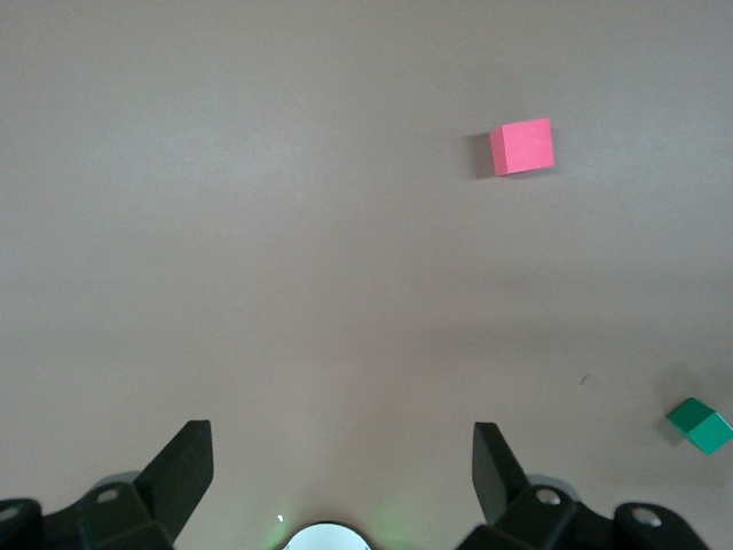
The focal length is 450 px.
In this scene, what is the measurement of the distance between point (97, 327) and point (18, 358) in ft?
0.45

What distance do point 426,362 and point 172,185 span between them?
0.45 m

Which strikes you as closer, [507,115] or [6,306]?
[507,115]

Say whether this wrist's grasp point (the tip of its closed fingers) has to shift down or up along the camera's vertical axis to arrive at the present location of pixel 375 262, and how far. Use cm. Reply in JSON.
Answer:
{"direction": "up", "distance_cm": 8.6}

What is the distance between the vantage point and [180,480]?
126 millimetres

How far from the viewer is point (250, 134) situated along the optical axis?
610 mm

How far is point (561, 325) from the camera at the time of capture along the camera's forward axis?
648 mm

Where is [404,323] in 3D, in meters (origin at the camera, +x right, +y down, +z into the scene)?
(0.051, 0.064, 0.652)

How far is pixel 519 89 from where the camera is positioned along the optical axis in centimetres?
59.4

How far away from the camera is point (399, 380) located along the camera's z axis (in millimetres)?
667

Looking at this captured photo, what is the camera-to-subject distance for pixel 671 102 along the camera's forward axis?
593 millimetres

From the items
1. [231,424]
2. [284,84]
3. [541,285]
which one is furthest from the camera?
[231,424]

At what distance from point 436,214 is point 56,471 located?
0.72 m

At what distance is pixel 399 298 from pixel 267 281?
0.19 meters

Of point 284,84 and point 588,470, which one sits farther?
point 588,470

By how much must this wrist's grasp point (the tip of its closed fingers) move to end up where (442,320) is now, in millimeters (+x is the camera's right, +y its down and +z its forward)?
(116, -3, 486)

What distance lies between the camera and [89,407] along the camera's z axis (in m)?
0.68

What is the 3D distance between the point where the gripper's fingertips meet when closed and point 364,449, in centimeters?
56.1

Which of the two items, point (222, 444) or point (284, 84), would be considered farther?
point (222, 444)

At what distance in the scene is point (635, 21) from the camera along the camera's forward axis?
0.58 m

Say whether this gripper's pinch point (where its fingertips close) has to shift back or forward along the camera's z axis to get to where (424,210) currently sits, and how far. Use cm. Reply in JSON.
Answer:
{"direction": "forward", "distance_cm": 45.9}

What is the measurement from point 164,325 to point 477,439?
612 mm

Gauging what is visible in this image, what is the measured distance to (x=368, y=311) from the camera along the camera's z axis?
0.65 metres

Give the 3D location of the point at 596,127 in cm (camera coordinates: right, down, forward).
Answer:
(30.8, -20.7, 60.0)

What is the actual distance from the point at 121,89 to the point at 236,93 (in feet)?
0.52

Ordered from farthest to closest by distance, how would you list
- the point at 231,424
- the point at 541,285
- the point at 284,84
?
1. the point at 231,424
2. the point at 541,285
3. the point at 284,84

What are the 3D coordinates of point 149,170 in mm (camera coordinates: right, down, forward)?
(-311, -155, 621)
